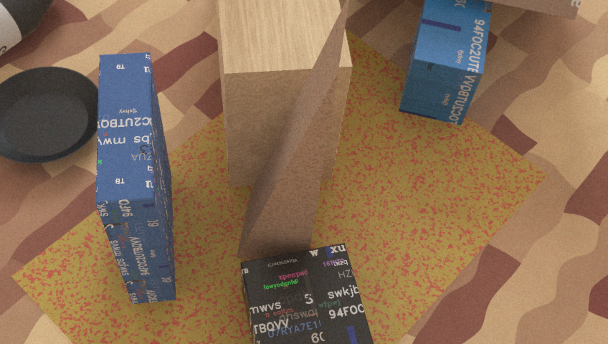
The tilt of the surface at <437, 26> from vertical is 90°.
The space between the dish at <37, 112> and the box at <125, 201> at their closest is 3.7cm.
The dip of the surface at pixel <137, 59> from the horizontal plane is 0°.
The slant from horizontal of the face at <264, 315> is 0°.
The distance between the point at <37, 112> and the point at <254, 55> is 20.8cm.
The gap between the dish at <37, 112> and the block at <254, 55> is 8.6cm.
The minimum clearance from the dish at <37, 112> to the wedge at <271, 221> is 11.9cm.
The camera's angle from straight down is 32°.
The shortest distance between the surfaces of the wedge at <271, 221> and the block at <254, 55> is 0.8cm.
